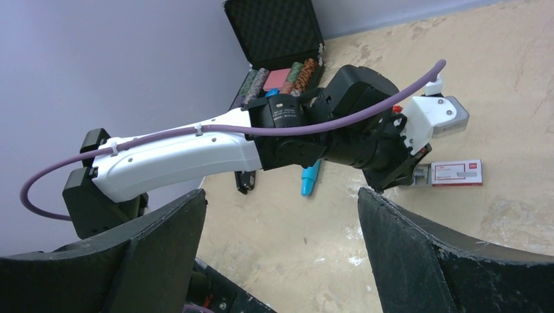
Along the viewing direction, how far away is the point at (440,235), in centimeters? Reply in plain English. 8.4 centimeters or so.
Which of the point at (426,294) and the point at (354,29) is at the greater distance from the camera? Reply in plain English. It would be the point at (354,29).
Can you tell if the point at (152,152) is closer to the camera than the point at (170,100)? Yes
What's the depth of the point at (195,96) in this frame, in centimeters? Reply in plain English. Looks like 87.0 centimeters.
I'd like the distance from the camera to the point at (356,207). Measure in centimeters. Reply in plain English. Approximately 52.8 centimeters.
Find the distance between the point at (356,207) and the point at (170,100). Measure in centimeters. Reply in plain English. About 60.3 centimeters apart.
